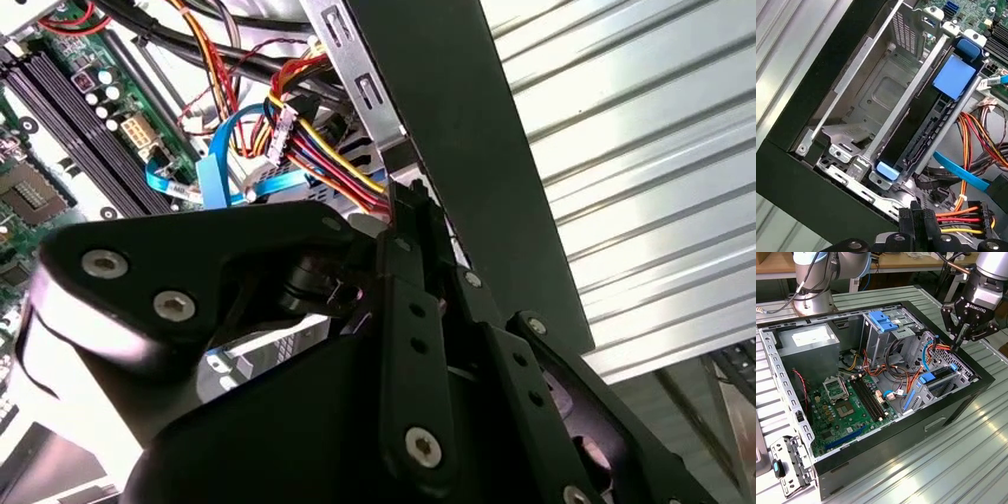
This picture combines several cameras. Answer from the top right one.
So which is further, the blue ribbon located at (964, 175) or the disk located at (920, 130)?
the blue ribbon
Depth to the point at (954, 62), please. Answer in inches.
roughly 7.3 inches
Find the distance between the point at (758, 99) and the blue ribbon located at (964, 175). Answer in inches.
roughly 11.5 inches
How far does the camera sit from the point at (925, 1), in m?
roughly 0.319 meters
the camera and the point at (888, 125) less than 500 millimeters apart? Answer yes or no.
yes
